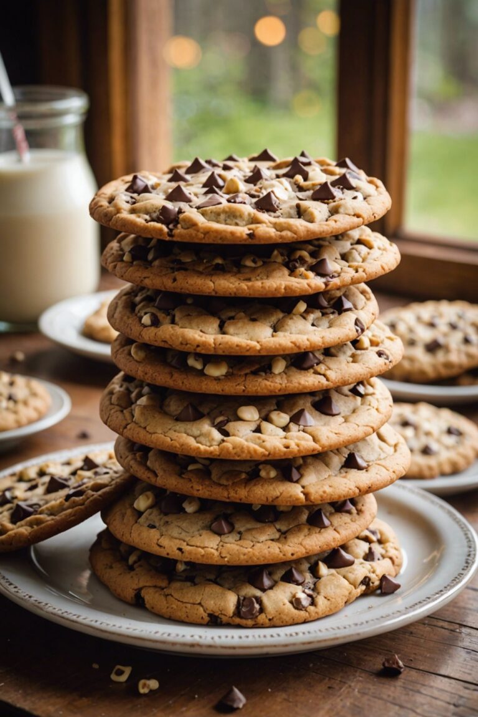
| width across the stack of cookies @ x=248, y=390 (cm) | 9 |
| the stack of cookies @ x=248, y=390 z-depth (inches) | 18 |
